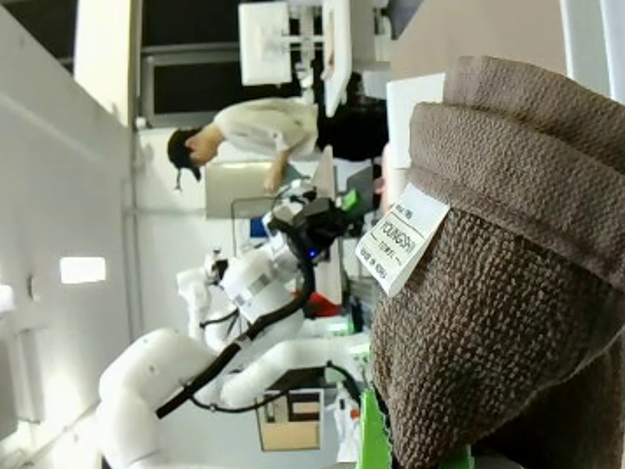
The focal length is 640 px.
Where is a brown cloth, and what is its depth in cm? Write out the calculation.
Location: (578, 209)
Edges: (456, 451), (595, 93)
Apparent span = √((595 - 456)² + (451 - 93)²) = 384 px
Actual span ≈ 6.9 cm
Depth = focal length · actual span / apparent span = 640 · 6.9 / 384 = 11.5 cm
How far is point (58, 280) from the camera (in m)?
3.764
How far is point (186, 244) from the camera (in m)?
5.709
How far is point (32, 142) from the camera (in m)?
3.449
